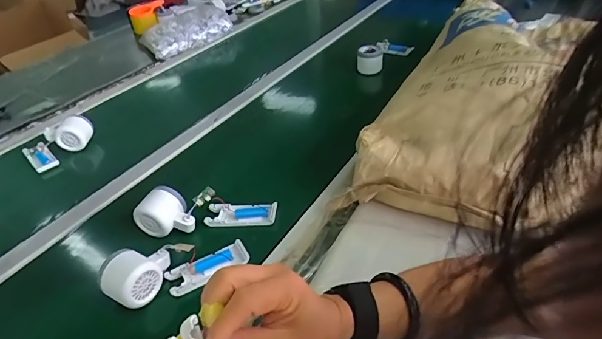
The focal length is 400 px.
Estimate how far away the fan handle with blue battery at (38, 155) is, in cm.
78.6
